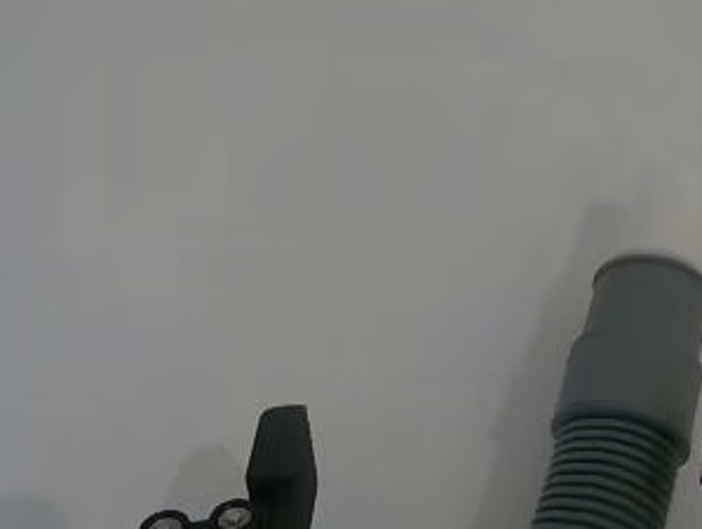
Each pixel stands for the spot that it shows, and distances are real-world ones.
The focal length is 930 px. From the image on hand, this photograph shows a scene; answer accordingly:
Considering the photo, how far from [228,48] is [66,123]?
57 millimetres

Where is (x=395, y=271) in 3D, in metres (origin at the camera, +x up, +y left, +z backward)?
(-0.002, -0.012, -0.240)

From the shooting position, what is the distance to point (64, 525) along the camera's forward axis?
0.218 m

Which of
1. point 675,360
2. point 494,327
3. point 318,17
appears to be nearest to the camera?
point 675,360

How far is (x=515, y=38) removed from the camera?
0.286 meters

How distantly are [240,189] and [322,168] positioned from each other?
2.4 centimetres

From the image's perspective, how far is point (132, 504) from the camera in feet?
0.712

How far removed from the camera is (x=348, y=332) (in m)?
0.232

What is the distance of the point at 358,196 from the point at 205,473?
8.8cm

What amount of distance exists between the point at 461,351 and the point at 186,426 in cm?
6.8

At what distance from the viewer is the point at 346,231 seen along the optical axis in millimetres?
253

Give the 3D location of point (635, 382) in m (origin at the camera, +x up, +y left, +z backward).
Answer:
(-0.021, -0.051, -0.161)

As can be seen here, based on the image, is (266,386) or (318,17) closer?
(266,386)

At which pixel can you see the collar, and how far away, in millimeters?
[649,320], 164 millimeters

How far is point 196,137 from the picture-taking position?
0.958 feet

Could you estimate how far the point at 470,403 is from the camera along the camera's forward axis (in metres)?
0.211

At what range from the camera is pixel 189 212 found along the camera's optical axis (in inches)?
10.72

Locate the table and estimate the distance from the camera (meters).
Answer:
(10, 231), 0.284 meters

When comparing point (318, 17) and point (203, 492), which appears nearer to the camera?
point (203, 492)
